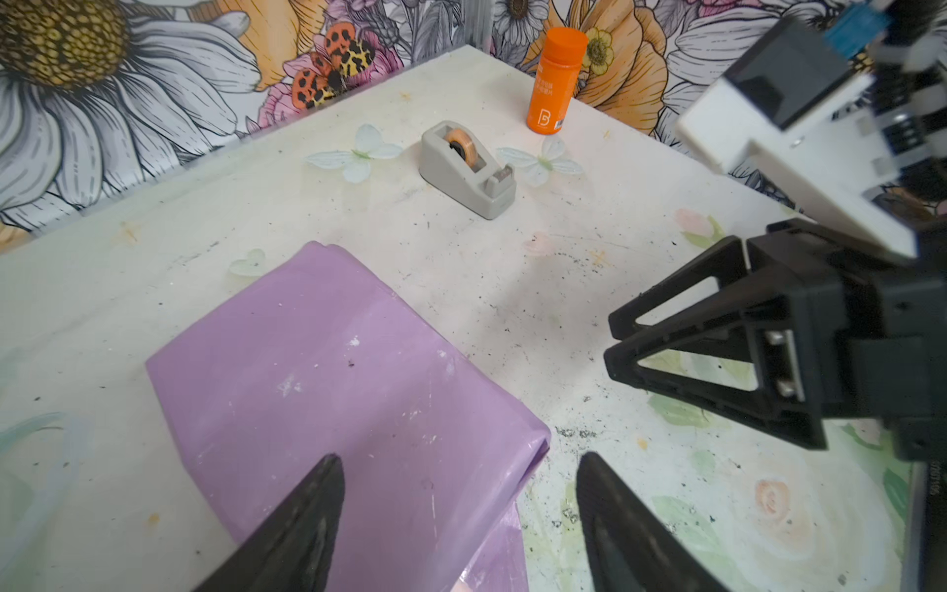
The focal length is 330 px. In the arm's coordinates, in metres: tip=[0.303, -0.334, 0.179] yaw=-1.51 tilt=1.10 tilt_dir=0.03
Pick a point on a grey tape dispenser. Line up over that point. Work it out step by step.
Grey tape dispenser: pixel (464, 169)
Going straight down, the gripper lands at: (450, 507)
Error right in the image ≈ 0.014 m
Error up in the image ≈ 0.301 m
Image right, in the arm's axes = (cos(yaw), sin(yaw)) = (cos(-1.51), sin(-1.51)) = (0.061, -0.998)
Image up, in the arm's axes = (-sin(yaw), cos(yaw)) = (0.998, 0.061)
Move = error right × image right + error up × image up = 0.014 × (0.061, -0.998) + 0.301 × (0.998, 0.061) = (0.301, 0.004) m
Goal = tip + move = (0.303, -0.334) + (0.301, 0.004) = (0.604, -0.330) m
Distance to move = √(0.301² + 0.004²) = 0.301 m
Lined up before the move (within 0.02 m)? 0.301 ≥ 0.02, so no
